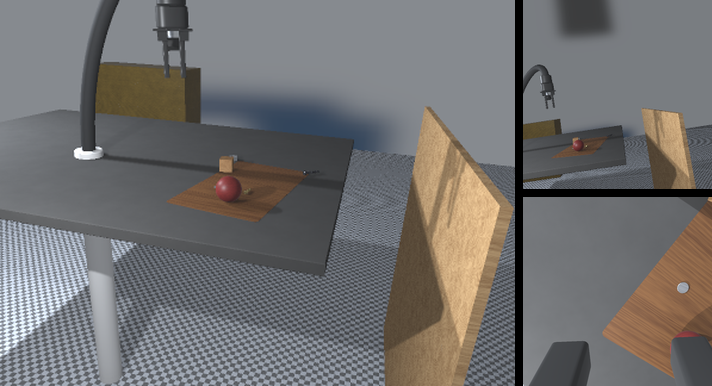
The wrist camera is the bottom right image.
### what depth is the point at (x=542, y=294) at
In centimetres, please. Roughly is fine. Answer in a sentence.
From the lens, the point at (x=542, y=294) is about 38cm away.

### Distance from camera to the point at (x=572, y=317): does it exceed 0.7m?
Nope.

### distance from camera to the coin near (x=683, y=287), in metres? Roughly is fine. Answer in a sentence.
The depth of the coin near (x=683, y=287) is 0.37m.

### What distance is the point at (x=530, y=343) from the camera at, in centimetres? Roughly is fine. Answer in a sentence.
The z-distance from the camera to the point at (x=530, y=343) is 42cm.

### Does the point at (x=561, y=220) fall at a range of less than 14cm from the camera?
Nope.

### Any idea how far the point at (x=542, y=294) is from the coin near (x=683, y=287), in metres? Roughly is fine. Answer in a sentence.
Measured in 3D, the distance from the point at (x=542, y=294) to the coin near (x=683, y=287) is 0.24m.

